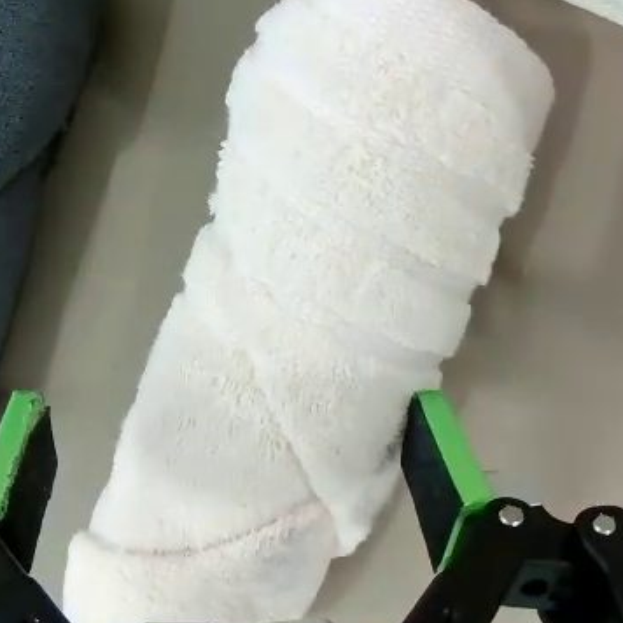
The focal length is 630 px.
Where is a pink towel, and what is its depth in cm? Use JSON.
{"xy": [335, 310], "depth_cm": 13.1}
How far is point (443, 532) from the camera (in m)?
0.103
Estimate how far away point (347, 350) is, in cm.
13.2
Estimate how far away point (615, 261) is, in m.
0.159
